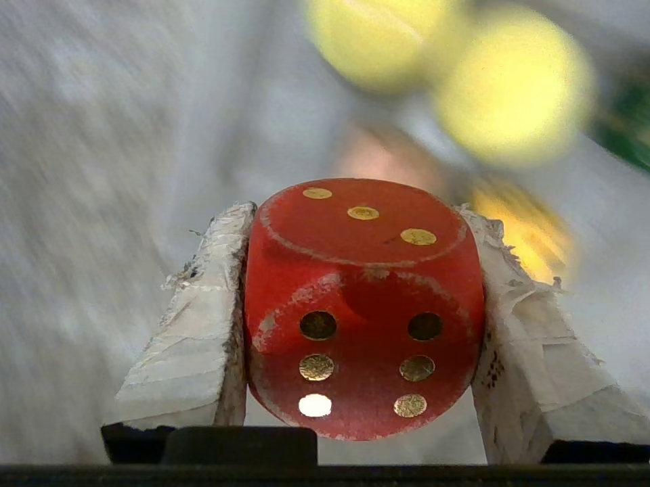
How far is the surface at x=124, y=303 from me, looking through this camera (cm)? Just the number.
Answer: 31.3
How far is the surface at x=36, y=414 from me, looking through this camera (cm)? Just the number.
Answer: 37.7
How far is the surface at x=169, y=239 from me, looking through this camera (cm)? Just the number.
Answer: 28.6
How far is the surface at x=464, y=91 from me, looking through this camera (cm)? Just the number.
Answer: 18.9
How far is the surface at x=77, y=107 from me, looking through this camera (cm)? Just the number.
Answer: 24.7
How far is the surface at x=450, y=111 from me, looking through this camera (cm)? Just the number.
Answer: 19.6
